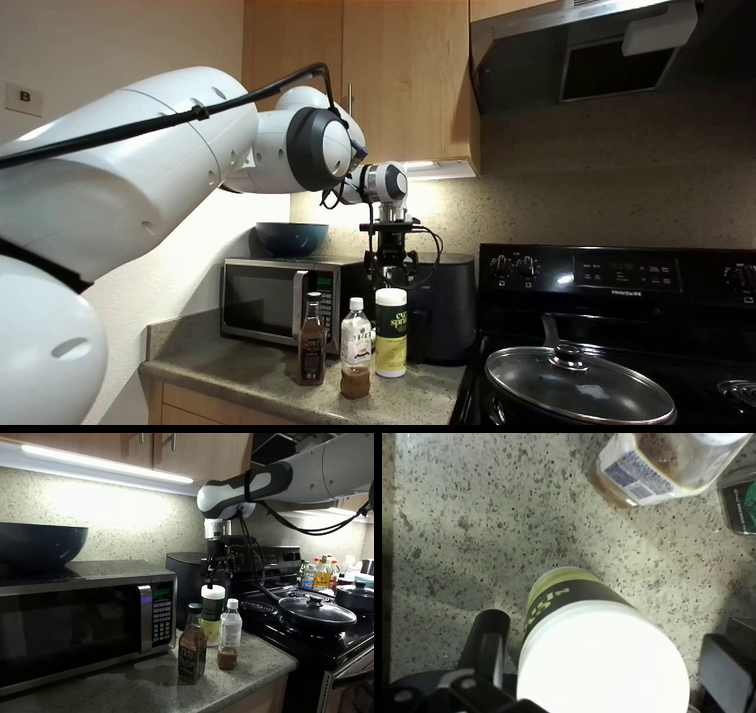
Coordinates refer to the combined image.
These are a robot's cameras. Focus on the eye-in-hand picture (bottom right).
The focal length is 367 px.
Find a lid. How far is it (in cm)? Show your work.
Position in the image: (608, 668)
Edge pixels: (519, 670), (682, 660)
Size in the image = √((682 − 519)² + (670 − 660)²) = 163 px
True size ≈ 8.0 cm
Distance = focal length × true size ÷ size in the image = 367 × 8.0 ÷ 163 = 18.0 cm
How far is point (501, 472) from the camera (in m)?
0.350
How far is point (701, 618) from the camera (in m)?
0.383
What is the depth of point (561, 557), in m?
0.369
